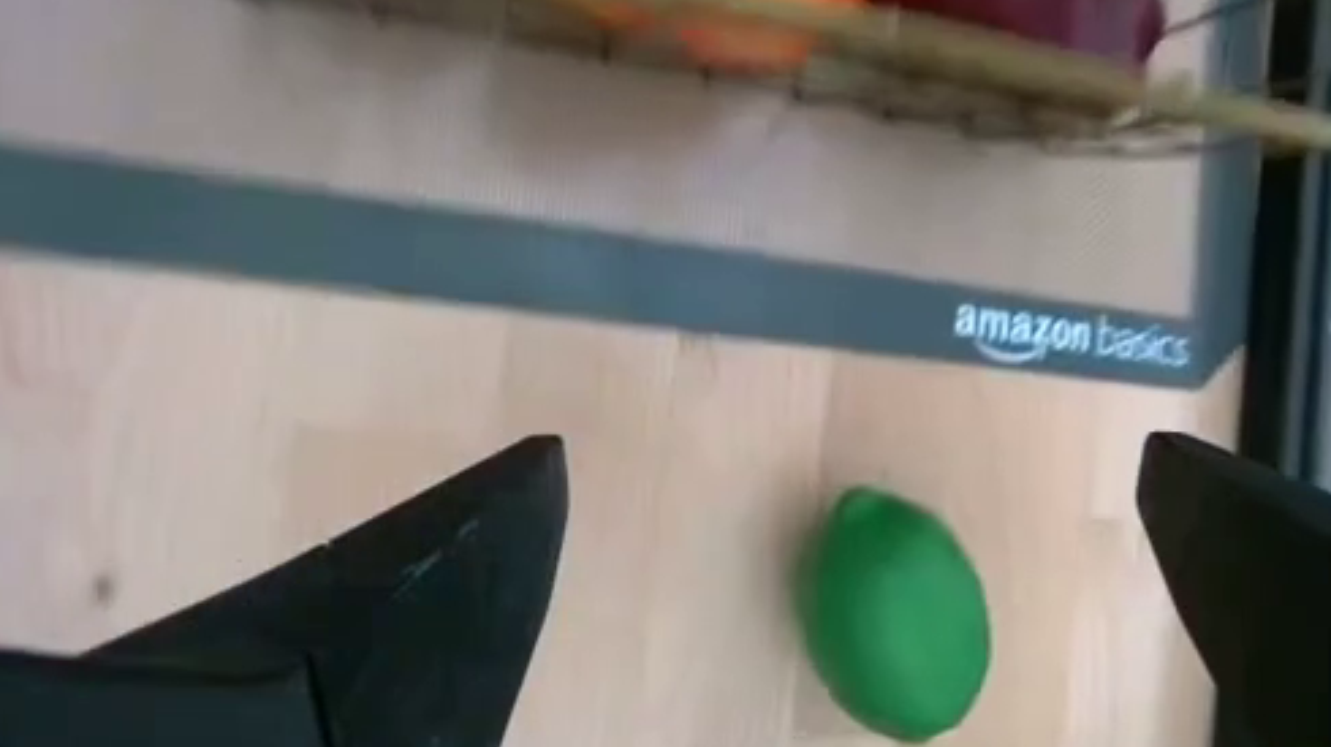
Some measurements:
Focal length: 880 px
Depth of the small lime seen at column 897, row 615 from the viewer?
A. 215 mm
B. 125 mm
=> A.
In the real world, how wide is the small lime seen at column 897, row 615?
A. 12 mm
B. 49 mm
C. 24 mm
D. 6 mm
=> B.
